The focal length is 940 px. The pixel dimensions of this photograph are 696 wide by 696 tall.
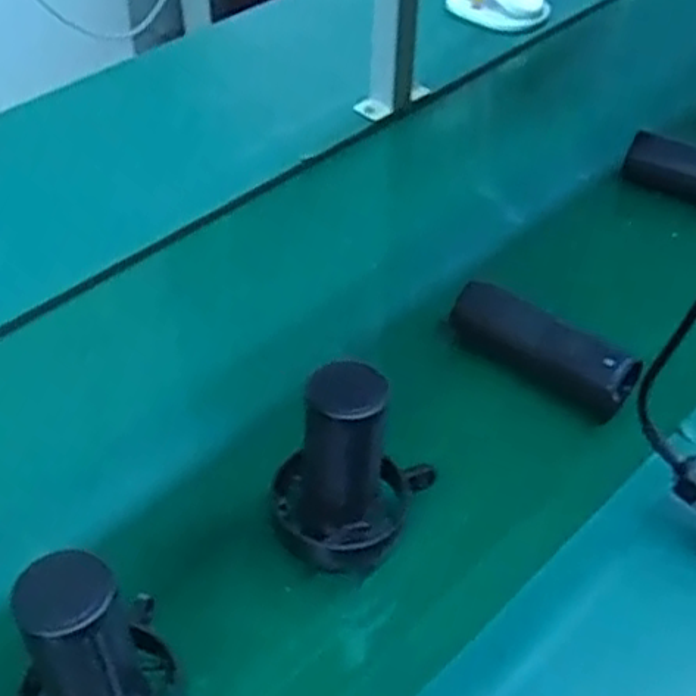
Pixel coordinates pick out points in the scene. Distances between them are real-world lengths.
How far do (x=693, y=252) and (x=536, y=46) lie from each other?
1.433 ft

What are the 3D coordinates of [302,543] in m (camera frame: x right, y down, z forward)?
(-0.031, 0.133, 0.643)

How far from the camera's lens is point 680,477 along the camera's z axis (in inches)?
26.99

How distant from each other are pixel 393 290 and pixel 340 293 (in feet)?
0.199

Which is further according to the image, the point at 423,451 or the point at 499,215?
the point at 499,215

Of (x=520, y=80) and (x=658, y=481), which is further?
(x=520, y=80)

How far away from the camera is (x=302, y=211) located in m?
0.977

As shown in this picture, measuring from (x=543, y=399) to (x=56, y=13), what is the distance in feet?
4.218

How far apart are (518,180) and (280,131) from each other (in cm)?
47.3

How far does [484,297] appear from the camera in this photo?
2.639 feet

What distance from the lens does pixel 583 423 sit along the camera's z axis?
79.9 cm

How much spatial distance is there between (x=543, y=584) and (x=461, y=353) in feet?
0.655

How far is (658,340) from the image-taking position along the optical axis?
1054 millimetres

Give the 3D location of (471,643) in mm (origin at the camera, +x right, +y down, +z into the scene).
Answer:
(93, 223, 722)

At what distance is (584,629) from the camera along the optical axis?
0.708 meters

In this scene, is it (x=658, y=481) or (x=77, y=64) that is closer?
(x=658, y=481)

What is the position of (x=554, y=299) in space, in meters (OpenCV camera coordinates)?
(0.227, -0.054, 1.047)

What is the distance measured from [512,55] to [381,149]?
0.264 metres

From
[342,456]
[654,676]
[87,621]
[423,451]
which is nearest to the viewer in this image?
[87,621]

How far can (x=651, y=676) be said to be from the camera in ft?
2.231

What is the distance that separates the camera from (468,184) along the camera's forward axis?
1.353 m

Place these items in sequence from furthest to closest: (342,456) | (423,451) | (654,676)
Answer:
(423,451), (654,676), (342,456)

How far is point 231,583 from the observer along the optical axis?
0.697 m
